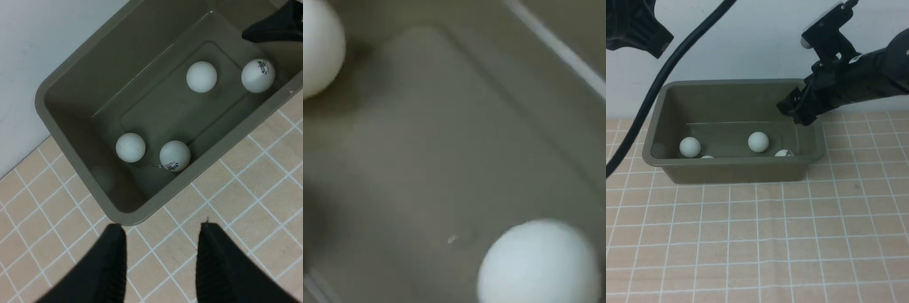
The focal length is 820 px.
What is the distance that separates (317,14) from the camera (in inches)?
12.38

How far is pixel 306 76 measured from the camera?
31.4 centimetres

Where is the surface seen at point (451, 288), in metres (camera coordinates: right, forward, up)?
(-0.001, 0.298, -0.049)

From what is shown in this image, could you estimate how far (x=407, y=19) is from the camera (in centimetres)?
36.1

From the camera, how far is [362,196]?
318 mm

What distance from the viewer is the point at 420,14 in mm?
362

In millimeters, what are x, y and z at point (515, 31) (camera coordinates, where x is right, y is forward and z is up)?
(26, 356, 52)

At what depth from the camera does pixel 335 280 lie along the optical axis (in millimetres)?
301

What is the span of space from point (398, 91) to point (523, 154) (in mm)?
58

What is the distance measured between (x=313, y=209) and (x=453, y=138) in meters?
0.06

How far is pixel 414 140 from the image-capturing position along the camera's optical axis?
0.33m

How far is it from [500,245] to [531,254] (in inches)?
0.52

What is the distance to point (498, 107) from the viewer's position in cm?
33.6

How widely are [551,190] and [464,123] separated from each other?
0.04 meters

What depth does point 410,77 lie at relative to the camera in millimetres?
345

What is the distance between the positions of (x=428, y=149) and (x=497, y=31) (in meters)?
0.07

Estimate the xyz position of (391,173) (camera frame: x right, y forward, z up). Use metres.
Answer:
(-0.023, 0.322, -0.008)
